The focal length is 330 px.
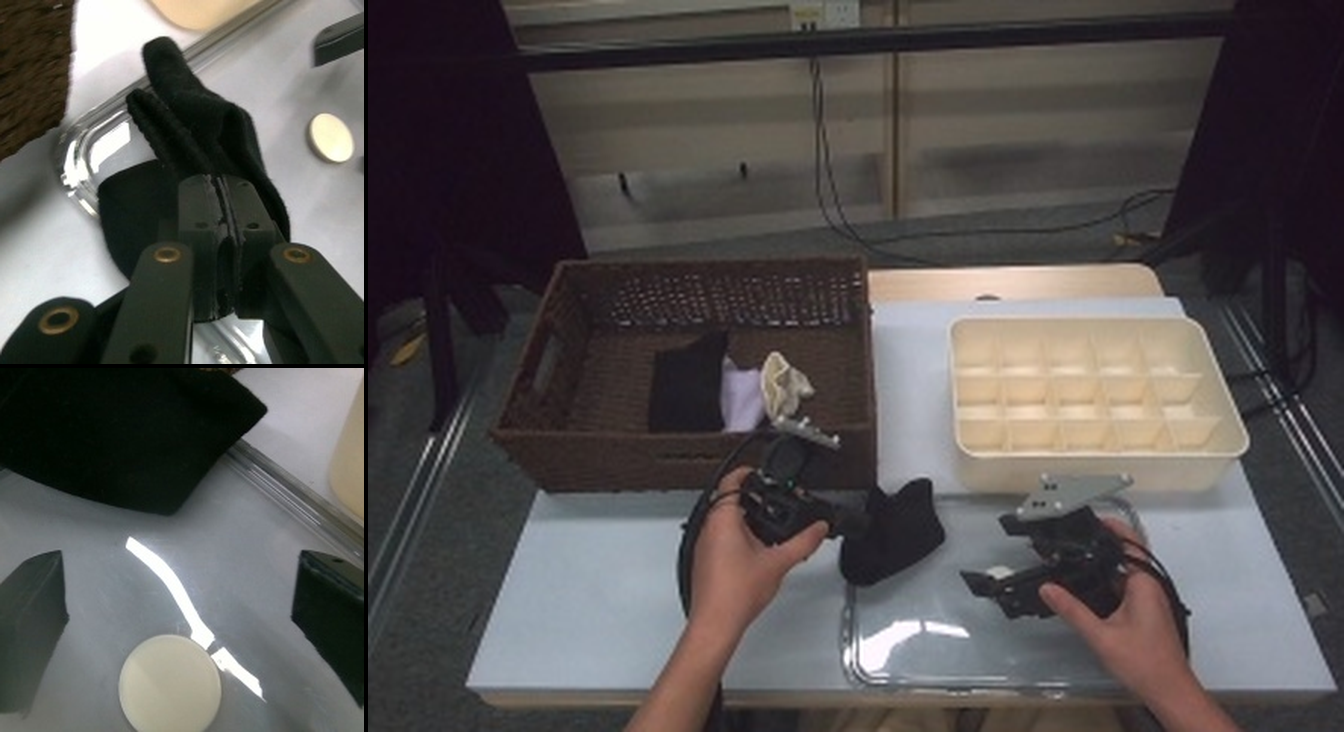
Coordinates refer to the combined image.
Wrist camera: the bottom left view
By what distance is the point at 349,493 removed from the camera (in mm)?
148

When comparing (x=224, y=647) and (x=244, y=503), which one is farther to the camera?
(x=244, y=503)

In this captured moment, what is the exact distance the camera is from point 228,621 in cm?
13.1

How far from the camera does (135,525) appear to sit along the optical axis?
15.5 centimetres

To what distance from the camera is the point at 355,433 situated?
131mm

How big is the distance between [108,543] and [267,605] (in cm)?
7.4

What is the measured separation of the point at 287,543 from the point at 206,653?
0.202ft

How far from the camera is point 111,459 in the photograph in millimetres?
144

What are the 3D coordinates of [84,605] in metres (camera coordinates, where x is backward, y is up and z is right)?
(-0.136, -0.023, -0.041)

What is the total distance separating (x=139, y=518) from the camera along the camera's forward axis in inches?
6.18

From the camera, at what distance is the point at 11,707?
0.201 feet

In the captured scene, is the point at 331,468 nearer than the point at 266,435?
Yes

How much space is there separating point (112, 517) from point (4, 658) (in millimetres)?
105

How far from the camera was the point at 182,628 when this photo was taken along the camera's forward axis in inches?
5.12

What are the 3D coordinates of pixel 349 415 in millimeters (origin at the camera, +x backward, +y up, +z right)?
(-134, 52, 65)

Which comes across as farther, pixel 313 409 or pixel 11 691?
pixel 313 409

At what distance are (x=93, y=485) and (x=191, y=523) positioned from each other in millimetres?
49
